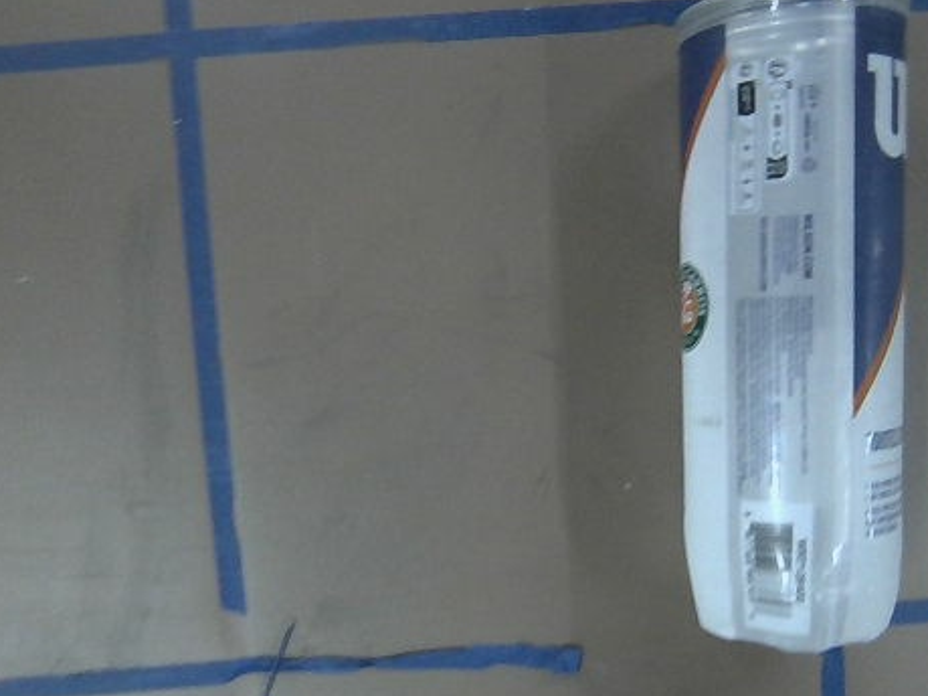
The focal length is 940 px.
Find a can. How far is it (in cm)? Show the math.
Location: (795, 59)
Endpoints: (682, 312), (902, 312)
Size in pixels = 902 − 682 = 220 px
Real size ≈ 7.0 cm
Distance = focal length × real size ÷ size in pixels = 940 × 7.0 ÷ 220 = 29.9 cm
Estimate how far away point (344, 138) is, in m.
0.349
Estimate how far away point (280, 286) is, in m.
0.354
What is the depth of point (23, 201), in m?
0.347
